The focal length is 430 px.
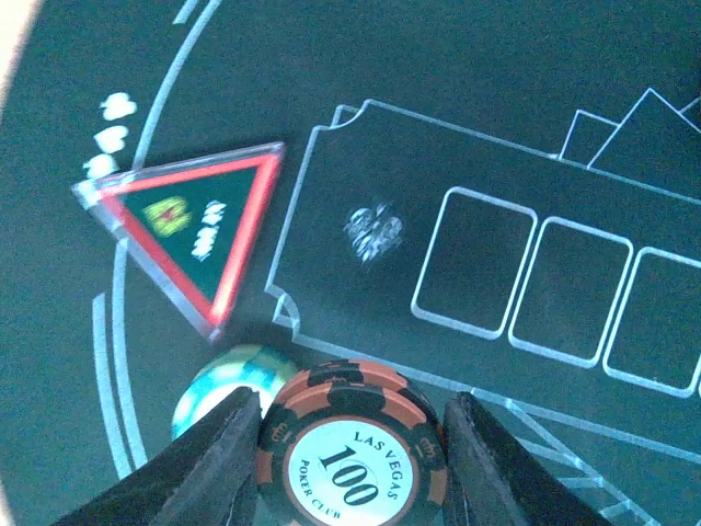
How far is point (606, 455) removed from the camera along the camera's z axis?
152 mm

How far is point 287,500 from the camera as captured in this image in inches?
3.45

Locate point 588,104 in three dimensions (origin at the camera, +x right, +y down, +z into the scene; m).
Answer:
(0.082, -0.055, 0.147)

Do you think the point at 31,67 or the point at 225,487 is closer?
the point at 225,487

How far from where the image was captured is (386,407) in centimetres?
8.2

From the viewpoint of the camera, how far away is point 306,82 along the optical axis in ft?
0.49

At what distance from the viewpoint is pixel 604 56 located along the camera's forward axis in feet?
0.48

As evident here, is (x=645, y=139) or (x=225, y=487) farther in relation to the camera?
(x=645, y=139)

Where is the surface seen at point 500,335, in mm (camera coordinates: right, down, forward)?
(52, 26, 150)

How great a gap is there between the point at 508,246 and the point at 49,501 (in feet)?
0.62

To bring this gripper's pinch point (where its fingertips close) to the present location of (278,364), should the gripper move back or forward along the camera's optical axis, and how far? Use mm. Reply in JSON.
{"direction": "forward", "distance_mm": 45}

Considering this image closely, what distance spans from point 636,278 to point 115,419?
0.628 feet

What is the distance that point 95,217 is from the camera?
15.0 centimetres

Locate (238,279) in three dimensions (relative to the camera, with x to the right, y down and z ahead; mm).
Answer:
(-39, 6, 149)

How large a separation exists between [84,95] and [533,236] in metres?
0.17

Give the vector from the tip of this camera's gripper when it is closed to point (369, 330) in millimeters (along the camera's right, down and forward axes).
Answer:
(5, -10, 55)

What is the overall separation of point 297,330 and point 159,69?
10.3cm

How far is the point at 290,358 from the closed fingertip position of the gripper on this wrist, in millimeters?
59

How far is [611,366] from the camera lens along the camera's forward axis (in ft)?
0.49

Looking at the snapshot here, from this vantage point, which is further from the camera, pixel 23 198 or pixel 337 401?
pixel 23 198

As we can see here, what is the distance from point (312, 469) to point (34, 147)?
0.15m

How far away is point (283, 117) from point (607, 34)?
0.380ft

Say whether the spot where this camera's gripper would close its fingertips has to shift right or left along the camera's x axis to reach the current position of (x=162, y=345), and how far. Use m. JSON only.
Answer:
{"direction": "left", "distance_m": 0.068}

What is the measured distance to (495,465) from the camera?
0.06m

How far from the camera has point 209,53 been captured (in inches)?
5.84
